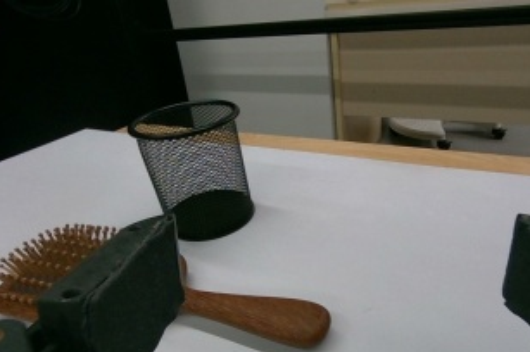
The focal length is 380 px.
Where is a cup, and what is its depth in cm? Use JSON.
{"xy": [185, 133], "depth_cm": 27.3}
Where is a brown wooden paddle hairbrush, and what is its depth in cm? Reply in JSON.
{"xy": [287, 320], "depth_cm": 21.5}
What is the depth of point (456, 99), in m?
1.343
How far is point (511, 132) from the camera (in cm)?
202.2
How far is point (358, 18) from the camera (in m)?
1.054
